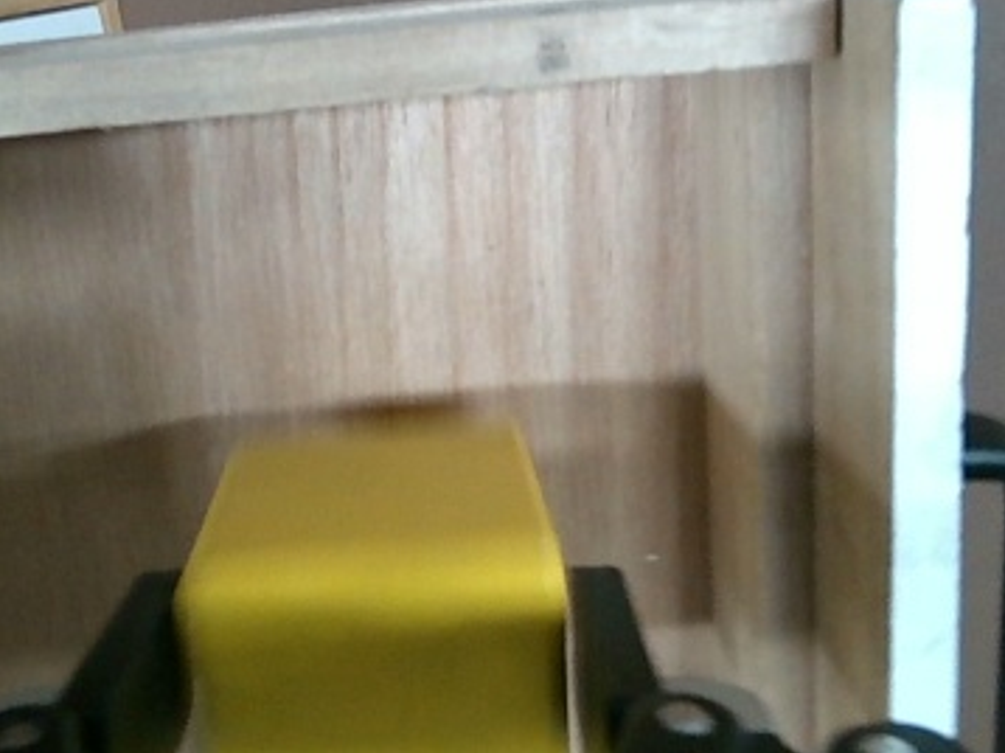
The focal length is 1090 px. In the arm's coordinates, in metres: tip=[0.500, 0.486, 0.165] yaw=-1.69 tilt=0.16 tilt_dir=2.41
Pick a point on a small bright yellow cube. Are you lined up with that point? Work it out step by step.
Small bright yellow cube: pixel (369, 644)
Going straight down, the gripper lands at: (379, 616)
Error right in the picture ≈ 0.003 m
Error up in the picture ≈ 0.014 m (measured parallel to the ground, though from here the point appears below the landing spot)
Picture right, in the arm's axes = (cos(yaw), sin(yaw)) = (cos(-1.69), sin(-1.69)) = (-0.119, -0.993)
Picture up, in the arm's axes = (-sin(yaw), cos(yaw)) = (0.993, -0.119)
Move = error right × picture right + error up × picture up = 0.003 × (-0.119, -0.993) + 0.014 × (0.993, -0.119) = (0.014, -0.005) m
Target = tip + move = (0.500, 0.486) + (0.014, -0.005) = (0.514, 0.481) m
Distance to move = √(0.014² + (-0.005)²) = 0.015 m
Lined up (within 0.02 m)? 0.015 < 0.02, so yes
